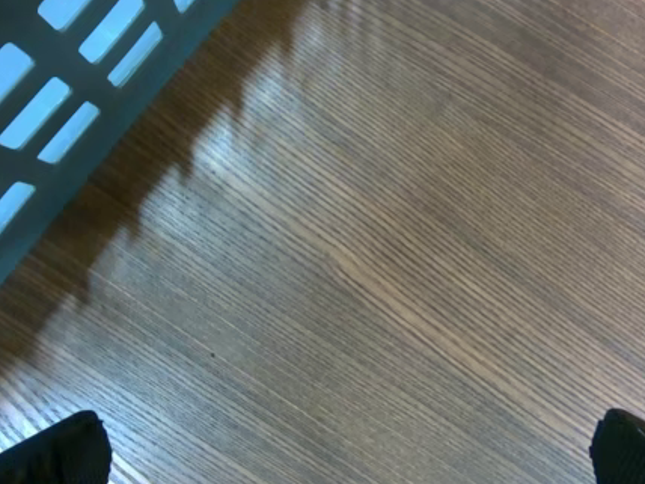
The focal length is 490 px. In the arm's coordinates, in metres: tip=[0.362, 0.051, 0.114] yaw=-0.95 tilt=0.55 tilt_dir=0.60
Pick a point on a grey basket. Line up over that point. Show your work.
Grey basket: pixel (18, 76)
Spot straight below the gripper: (348, 365)
Error right in the picture ≈ -0.096 m
Error up in the picture ≈ 0.089 m
Picture right, in the arm's axes = (cos(yaw), sin(yaw)) = (cos(-0.95), sin(-0.95)) = (0.582, -0.813)
Picture up, in the arm's axes = (-sin(yaw), cos(yaw)) = (0.813, 0.582)
Move = error right × picture right + error up × picture up = -0.096 × (0.582, -0.813) + 0.089 × (0.813, 0.582) = (0.016, 0.130) m
Target = tip + move = (0.362, 0.051) + (0.016, 0.130) = (0.378, 0.181) m
Length of the move = √(0.016² + 0.130²) = 0.131 m
Lined up to begin with (within 0.02 m)? 0.131 ≥ 0.02, so no
